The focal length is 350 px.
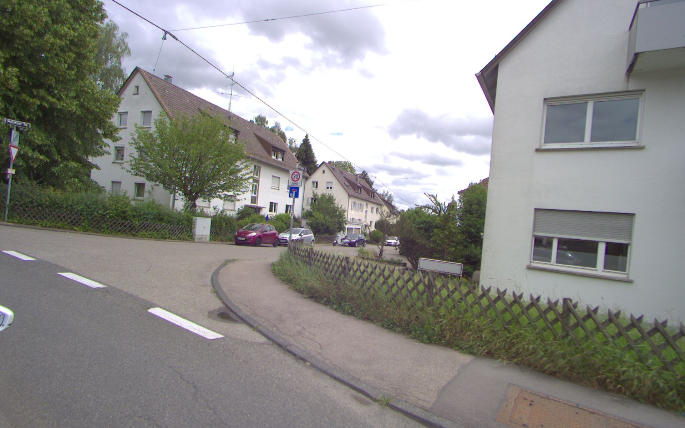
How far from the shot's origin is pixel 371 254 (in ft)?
70.6

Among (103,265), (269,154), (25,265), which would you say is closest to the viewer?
(25,265)

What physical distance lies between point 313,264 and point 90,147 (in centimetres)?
1930

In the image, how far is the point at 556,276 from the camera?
364 inches

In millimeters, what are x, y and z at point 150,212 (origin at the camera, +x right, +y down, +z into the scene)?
(-10060, -547, 18316)

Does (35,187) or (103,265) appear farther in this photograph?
(35,187)

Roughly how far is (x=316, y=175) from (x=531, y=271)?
52.6 m

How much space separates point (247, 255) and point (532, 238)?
11306 mm

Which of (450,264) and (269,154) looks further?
(269,154)

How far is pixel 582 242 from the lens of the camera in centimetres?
1106

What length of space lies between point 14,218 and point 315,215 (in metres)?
27.3

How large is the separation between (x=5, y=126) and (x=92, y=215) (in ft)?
15.5

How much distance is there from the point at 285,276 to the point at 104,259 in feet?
14.7

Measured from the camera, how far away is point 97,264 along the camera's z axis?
8.06 meters

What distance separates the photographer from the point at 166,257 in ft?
35.4

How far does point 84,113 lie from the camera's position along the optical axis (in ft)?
66.4

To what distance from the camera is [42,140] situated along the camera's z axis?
54.7ft

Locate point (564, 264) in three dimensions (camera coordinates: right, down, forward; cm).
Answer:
(578, 103, 925)

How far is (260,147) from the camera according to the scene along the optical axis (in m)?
38.0

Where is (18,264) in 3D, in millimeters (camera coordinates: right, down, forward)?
(-6325, 772, 6831)

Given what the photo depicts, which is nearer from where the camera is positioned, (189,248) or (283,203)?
(189,248)

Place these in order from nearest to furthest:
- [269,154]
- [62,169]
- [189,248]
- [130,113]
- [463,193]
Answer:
[189,248] < [62,169] < [130,113] < [463,193] < [269,154]

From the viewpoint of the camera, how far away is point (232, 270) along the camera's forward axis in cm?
952
